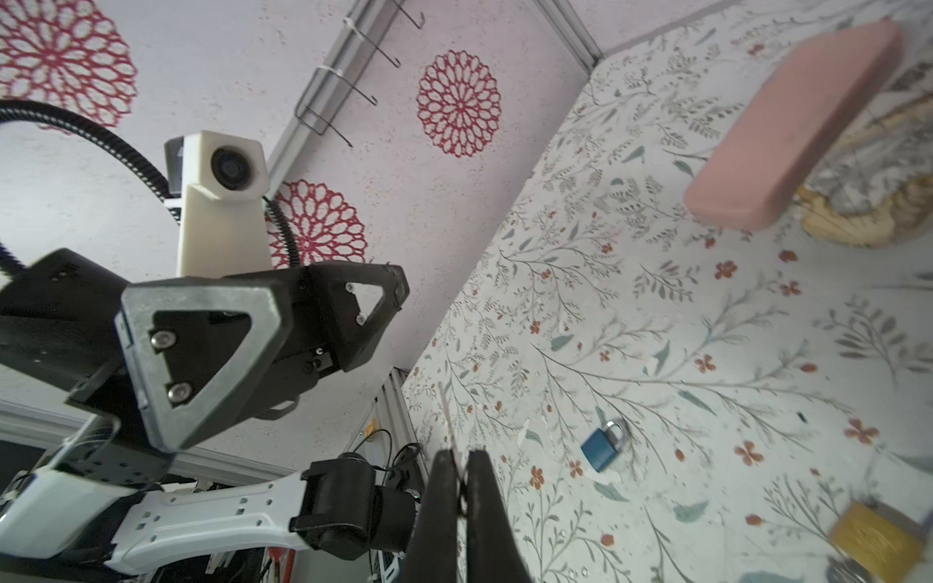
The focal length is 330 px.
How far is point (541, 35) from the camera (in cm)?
64.1
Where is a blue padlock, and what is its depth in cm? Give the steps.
Pixel: (600, 448)
Edge pixels: (588, 461), (625, 424)
Span in the image = √((625 - 588)² + (461 - 424)²) = 52 px
Physical span ≈ 4.4 cm
Distance from the camera = focal length · physical span / span in the image = 330 · 4.4 / 52 = 27.9 cm
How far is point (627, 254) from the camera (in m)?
0.366
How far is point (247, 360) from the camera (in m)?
0.119
